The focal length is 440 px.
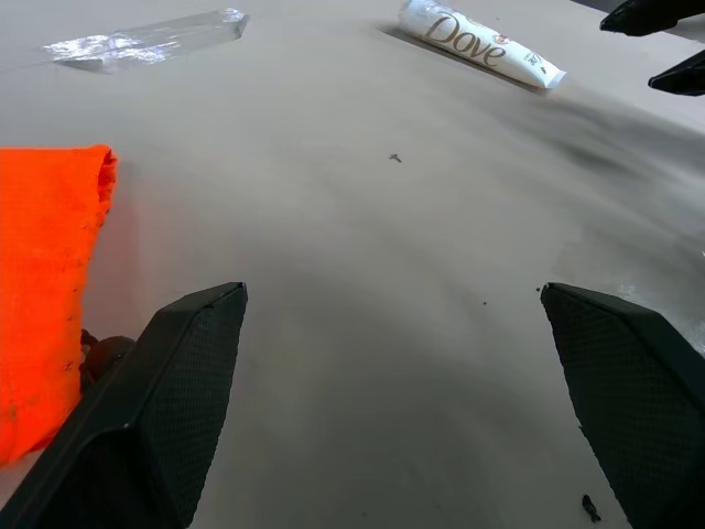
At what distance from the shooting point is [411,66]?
1.100 ft

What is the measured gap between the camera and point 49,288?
12.9cm

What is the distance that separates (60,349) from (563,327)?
12.8cm

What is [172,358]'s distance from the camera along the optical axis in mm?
65

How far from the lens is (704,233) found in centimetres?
24.7

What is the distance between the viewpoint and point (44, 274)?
131 mm

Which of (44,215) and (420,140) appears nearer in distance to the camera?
(44,215)

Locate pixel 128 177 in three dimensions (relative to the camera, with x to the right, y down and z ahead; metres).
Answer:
(-0.097, -0.038, 0.186)

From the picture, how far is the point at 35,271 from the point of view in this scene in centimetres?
13.1

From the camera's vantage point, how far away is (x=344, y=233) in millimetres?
188

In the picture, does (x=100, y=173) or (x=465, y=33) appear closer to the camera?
(x=100, y=173)

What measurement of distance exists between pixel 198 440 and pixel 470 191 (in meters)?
0.19

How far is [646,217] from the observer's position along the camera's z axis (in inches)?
9.71

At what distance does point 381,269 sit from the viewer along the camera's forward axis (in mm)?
176

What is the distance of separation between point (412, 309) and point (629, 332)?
93 mm

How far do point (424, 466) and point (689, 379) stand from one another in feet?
0.23

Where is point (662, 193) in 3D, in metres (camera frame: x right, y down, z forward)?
(0.195, -0.046, 0.270)

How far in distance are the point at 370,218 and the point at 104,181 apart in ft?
0.37

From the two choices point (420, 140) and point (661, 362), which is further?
point (420, 140)

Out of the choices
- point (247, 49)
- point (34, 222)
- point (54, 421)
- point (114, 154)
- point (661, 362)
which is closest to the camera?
point (661, 362)

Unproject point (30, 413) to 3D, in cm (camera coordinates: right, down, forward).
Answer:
(-7.9, 3.6, 10.5)

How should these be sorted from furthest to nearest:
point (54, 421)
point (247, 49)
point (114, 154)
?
point (247, 49) → point (114, 154) → point (54, 421)

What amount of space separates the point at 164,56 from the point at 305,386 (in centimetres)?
25.3
